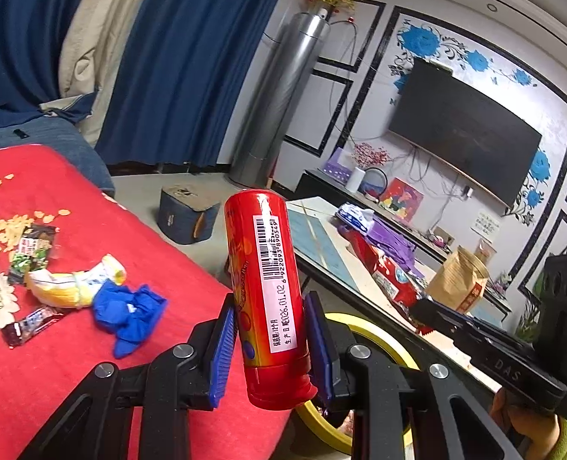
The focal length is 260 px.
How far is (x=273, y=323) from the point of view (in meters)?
0.098

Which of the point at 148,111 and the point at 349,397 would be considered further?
the point at 148,111

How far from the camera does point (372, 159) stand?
6.747 ft

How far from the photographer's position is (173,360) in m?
0.067

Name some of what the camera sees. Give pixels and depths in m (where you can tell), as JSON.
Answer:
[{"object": "red cylindrical candy tube", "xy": [265, 293], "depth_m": 0.101}, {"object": "yellow-white wrapper", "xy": [76, 285], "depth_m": 0.176}, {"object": "red floral blanket", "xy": [55, 375]}, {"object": "crumpled blue glove", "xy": [127, 310], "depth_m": 0.193}, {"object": "wall television", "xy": [466, 131], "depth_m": 1.602}]

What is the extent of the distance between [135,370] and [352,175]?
2.079 meters

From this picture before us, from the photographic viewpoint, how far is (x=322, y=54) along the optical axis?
7.025 feet

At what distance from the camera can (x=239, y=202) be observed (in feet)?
0.367

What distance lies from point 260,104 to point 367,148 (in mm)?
1004

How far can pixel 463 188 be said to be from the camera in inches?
68.76

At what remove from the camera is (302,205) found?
1.228 meters

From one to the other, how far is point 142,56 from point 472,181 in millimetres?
2549

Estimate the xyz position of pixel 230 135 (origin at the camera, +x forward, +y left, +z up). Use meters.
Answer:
(2.365, 0.496, 0.909)

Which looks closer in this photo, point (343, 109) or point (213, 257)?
point (213, 257)

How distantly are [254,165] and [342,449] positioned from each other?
232.4 cm

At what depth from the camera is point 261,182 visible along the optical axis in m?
2.505

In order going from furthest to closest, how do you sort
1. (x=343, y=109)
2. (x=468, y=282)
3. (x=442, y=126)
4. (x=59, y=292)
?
(x=343, y=109)
(x=442, y=126)
(x=468, y=282)
(x=59, y=292)

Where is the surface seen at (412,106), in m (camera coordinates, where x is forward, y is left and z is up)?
(1.801, -1.061, 1.014)
